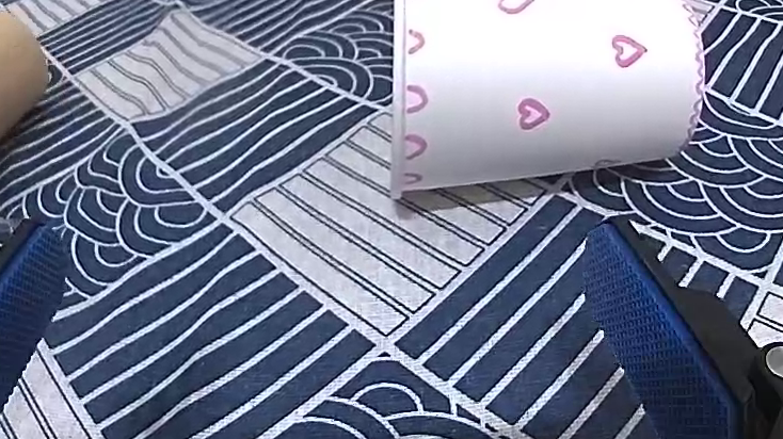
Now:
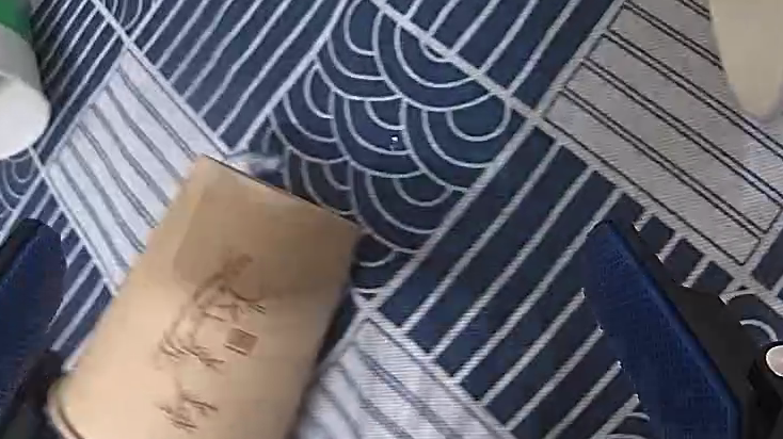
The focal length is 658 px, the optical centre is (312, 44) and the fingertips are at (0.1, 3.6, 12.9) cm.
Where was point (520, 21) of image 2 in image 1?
[237, 161]
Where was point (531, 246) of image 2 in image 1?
[188, 303]
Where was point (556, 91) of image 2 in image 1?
[246, 201]
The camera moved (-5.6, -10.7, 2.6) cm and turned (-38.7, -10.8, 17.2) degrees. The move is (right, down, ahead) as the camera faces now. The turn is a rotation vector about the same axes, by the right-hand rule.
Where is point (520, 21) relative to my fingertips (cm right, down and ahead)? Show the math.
Match in image 1: (237, 161)
Lens distortion: small
With the camera's turn undone = (237, 161) rotated by (38.7, 10.8, -17.2) degrees = (331, -309)
Parallax in y = -309 - 21 = -330 px
Pixels from centre = -309 - 44 = -353 px
Depth = (focal length * move down - pixels from centre * move ahead) / parallax = (658 * (-10.7) - (-353) * 2.6) / (-330) = (-7040.6 - (-917.8)) / (-330) = -6122.8 / (-330) = 18.6 cm
Right of the camera: about 6.0 cm
Down from the camera: about -0.7 cm
Offset = (right, down, depth) - fingertips = (6.0, -0.7, 18.6) - (0.1, 3.6, 12.9) = (5.9, -4.3, 5.7) cm
Would closing now pinch that exact spot? no
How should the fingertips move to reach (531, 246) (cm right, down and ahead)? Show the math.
Match in image 1: (188, 303)
Lens distortion: large, but it has little effect on this depth
With the camera's turn undone = (188, 303) rotated by (38.7, 10.8, -17.2) degrees = (330, -150)
Parallax in y = -150 - 246 = -396 px
Pixels from centre = -150 - 44 = -194 px
Depth = (focal length * move down - pixels from centre * move ahead) / parallax = (658 * (-10.7) - (-194) * 2.6) / (-396) = (-7040.6 - (-504.4)) / (-396) = -6536.2 / (-396) = 16.5 cm
Right of the camera: about 5.9 cm
Down from the camera: about 5.5 cm
Offset = (right, down, depth) - fingertips = (5.9, 5.5, 16.5) - (0.1, 3.6, 12.9) = (5.8, 1.9, 3.6) cm
Would closing now pinch that exact spot? no
